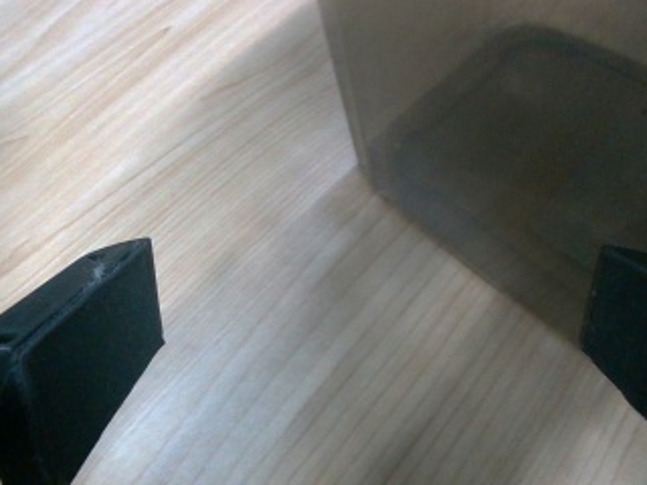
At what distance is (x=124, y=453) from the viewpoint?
140 millimetres

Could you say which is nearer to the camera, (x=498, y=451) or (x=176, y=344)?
(x=498, y=451)

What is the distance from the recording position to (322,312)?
0.153 metres

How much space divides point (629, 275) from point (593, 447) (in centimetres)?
7.8

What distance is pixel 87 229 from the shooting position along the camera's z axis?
183mm

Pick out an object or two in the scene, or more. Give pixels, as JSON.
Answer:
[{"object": "storage box", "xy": [546, 152]}]

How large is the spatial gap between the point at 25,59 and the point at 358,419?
0.844 feet

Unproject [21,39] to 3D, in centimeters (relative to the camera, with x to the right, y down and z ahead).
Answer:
(-17.2, -11.6, 25.1)

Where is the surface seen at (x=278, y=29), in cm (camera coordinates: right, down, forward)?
(-2.3, -11.0, 22.6)

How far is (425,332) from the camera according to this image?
0.145 meters

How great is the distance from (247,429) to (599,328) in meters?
0.105

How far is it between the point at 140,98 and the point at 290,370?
155 mm

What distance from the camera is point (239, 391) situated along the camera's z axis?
145mm

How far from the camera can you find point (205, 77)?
216 mm

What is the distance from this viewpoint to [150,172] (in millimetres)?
192

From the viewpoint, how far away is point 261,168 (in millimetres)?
186

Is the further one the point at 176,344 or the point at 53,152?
the point at 53,152

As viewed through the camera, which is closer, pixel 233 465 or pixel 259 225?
pixel 233 465
